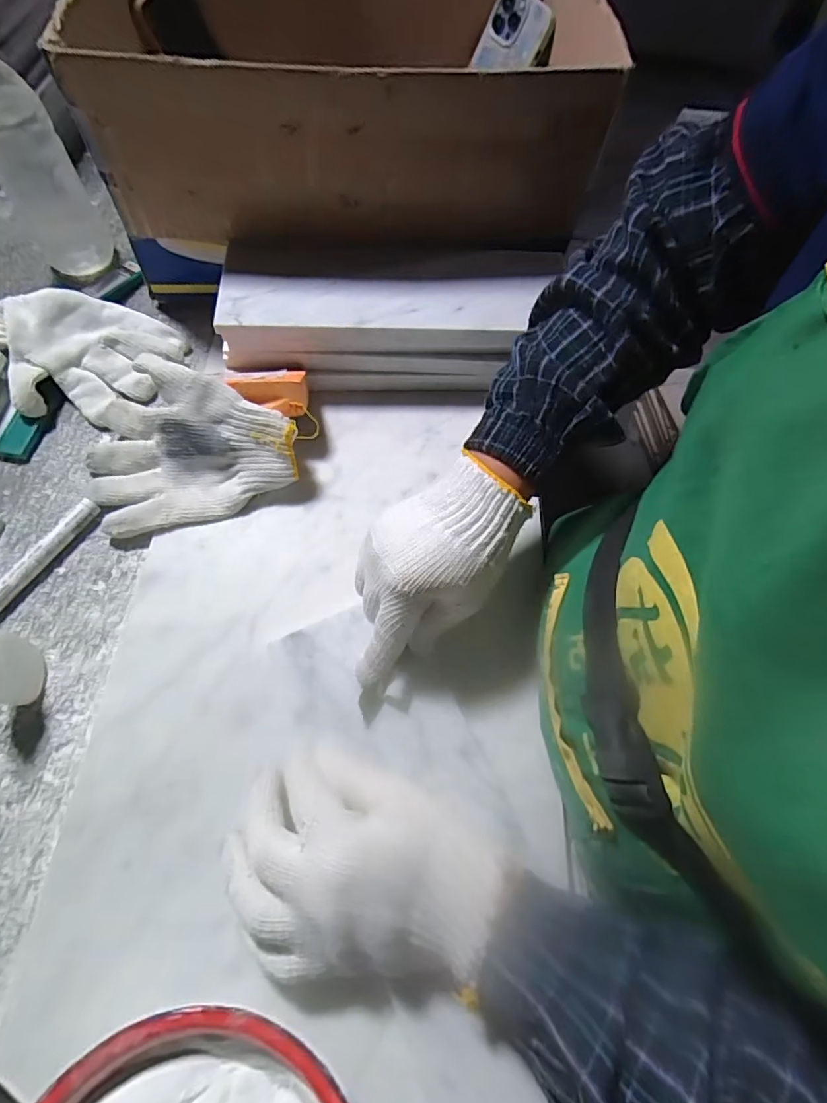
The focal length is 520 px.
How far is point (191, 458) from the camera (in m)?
0.370
